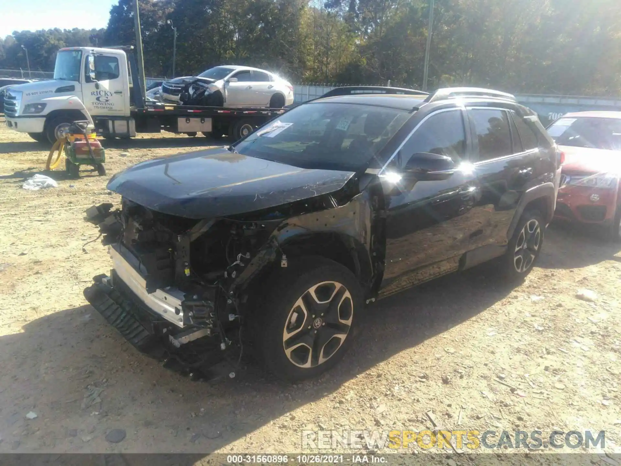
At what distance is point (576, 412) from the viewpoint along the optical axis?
122 inches

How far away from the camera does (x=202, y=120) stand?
581 inches

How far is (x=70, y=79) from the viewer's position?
499 inches

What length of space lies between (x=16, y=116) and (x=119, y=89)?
2.62m

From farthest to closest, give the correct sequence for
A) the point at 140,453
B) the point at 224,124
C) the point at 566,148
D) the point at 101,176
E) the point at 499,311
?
the point at 224,124 > the point at 101,176 > the point at 566,148 > the point at 499,311 > the point at 140,453

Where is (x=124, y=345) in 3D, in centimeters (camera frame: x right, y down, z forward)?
(-138, 83, 356)

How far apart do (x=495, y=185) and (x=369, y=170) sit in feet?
4.94

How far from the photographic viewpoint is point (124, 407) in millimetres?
2926

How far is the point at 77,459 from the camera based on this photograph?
2.53 metres

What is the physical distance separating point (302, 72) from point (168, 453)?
48.3 m

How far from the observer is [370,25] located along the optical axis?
47500mm

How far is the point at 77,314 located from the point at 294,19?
47330mm

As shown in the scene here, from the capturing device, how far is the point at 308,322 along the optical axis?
10.0 feet

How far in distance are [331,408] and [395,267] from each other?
113 centimetres

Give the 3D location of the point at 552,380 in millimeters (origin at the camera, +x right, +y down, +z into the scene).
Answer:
(1728, 1050, 3426)

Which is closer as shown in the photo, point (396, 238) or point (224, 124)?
point (396, 238)

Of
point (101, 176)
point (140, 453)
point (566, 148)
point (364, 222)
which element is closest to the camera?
point (140, 453)

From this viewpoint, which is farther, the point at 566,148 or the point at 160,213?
the point at 566,148

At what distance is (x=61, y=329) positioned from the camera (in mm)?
3734

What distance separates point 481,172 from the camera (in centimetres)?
407

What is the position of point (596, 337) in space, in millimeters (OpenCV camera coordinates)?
(2408, 879, 4051)

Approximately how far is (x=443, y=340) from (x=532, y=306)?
1257 millimetres

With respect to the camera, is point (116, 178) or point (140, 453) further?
point (116, 178)
